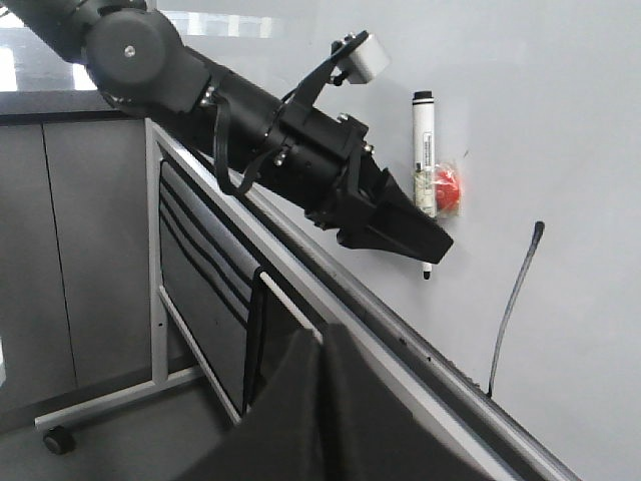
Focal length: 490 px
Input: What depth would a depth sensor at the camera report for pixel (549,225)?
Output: ~11.7in
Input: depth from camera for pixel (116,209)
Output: ~39.7in
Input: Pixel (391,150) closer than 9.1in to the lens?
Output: No
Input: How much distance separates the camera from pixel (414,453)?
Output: ~2.6in
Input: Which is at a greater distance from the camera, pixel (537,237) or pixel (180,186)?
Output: Pixel (180,186)
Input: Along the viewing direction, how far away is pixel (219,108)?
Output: ~11.3in
